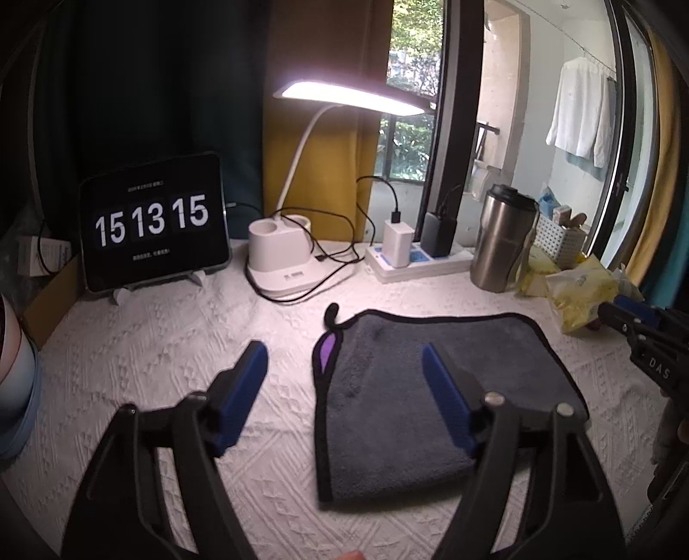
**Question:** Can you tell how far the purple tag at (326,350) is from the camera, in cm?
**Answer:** It's 26.9cm away.

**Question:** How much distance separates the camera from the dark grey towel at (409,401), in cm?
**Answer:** It's about 21.7cm away.

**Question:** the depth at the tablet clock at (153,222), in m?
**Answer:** I'd estimate 0.308m.

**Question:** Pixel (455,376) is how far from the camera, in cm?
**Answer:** 8.5cm, roughly.

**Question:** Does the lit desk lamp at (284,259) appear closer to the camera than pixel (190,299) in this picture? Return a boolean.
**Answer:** False

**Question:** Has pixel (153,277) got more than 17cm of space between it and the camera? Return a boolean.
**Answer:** True

